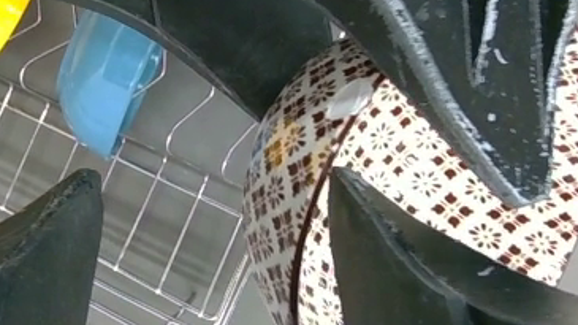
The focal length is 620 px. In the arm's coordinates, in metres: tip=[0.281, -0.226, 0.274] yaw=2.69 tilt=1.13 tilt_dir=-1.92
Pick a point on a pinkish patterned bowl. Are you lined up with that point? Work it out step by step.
Pinkish patterned bowl: pixel (342, 114)
Going straight down, the gripper lands at: (308, 232)
Gap right in the picture ≈ 0.032 m
Gap up in the picture ≈ 0.011 m
Picture right, in the arm's axes = (cos(yaw), sin(yaw)) = (cos(2.69), sin(2.69)) = (-0.900, 0.436)
Picture up, in the arm's axes = (-sin(yaw), cos(yaw)) = (-0.436, -0.900)
Move = gap right × picture right + gap up × picture up = 0.032 × (-0.900, 0.436) + 0.011 × (-0.436, -0.900) = (-0.034, 0.004) m
New position = tip + move = (0.281, -0.226) + (-0.034, 0.004) = (0.247, -0.222) m
Distance to move = √((-0.034)² + 0.004²) = 0.034 m
Lined up (within 0.02 m)? 0.034 ≥ 0.02, so no
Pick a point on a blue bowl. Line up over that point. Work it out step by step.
Blue bowl: pixel (110, 62)
Going straight down, the gripper lands at: (308, 232)
Gap right in the picture ≈ -0.092 m
Gap up in the picture ≈ 0.085 m
Picture right, in the arm's axes = (cos(yaw), sin(yaw)) = (cos(2.69), sin(2.69)) = (-0.900, 0.436)
Picture up, in the arm's axes = (-sin(yaw), cos(yaw)) = (-0.436, -0.900)
Move = gap right × picture right + gap up × picture up = -0.092 × (-0.900, 0.436) + 0.085 × (-0.436, -0.900) = (0.046, -0.117) m
New position = tip + move = (0.281, -0.226) + (0.046, -0.117) = (0.327, -0.343) m
Distance to move = √(0.046² + (-0.117)²) = 0.126 m
Lined up already (within 0.02 m)? 0.126 ≥ 0.02, so no
